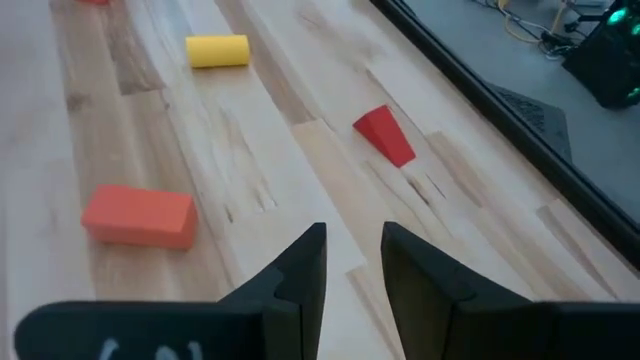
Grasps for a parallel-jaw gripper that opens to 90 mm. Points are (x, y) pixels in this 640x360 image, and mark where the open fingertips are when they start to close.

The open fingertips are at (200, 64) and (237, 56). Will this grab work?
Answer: No

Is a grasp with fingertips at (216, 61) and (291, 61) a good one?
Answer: No

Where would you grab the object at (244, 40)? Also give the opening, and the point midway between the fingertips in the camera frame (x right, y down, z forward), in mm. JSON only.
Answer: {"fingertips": [[179, 58], [257, 59]], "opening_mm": 79, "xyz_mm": [-111, -131, 342]}

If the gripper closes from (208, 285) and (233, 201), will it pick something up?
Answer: No

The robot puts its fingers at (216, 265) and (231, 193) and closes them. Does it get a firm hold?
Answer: No

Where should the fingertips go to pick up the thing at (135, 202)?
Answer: [[125, 270], [155, 183]]

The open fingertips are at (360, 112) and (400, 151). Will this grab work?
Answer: No

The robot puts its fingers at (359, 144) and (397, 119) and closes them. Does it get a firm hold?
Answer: Yes

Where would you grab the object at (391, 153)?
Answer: [[359, 146], [402, 122]]

